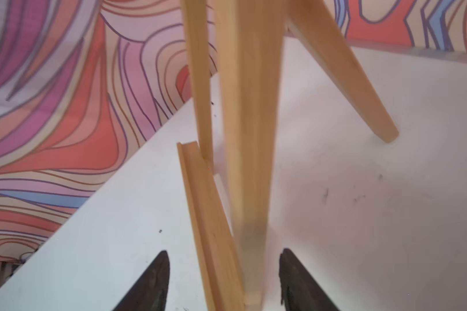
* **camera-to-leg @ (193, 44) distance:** 0.147 metres.
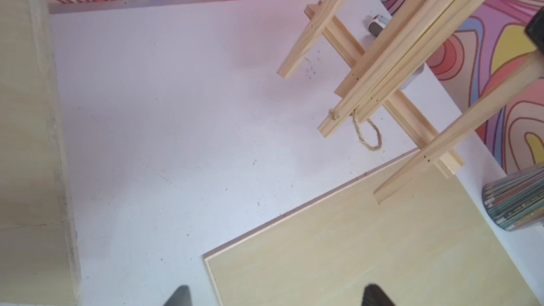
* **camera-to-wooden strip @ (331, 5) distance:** 0.290 metres.
